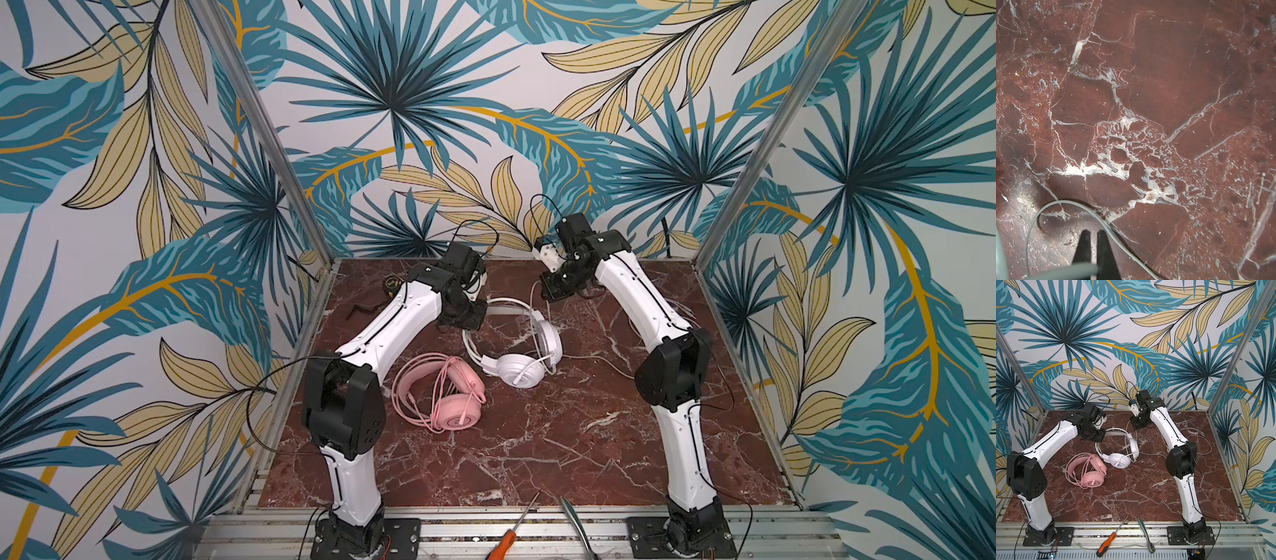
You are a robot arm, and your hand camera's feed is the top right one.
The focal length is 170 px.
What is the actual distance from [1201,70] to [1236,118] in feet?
0.23

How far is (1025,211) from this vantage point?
0.798ft

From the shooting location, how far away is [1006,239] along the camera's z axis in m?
0.24

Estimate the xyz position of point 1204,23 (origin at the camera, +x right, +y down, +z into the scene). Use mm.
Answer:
(82, -139, 249)

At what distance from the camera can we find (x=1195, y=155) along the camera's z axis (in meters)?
0.25

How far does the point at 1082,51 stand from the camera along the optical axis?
24.2cm

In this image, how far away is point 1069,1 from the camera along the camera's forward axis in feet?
0.79

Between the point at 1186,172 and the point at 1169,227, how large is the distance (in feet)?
0.24

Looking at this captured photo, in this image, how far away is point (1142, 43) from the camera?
24.6cm

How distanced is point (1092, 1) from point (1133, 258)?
348 mm

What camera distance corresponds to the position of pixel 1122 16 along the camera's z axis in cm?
24.4

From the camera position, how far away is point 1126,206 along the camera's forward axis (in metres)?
0.25

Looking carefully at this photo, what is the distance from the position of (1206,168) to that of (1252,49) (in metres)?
0.14

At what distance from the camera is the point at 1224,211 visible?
256mm

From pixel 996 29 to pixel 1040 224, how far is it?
30.2 cm

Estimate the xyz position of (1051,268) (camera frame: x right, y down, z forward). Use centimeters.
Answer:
(-13.0, 18.7, 24.7)

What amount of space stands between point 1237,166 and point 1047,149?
0.838 feet

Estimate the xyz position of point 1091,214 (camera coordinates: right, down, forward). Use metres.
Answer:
(-0.066, 0.102, 0.249)
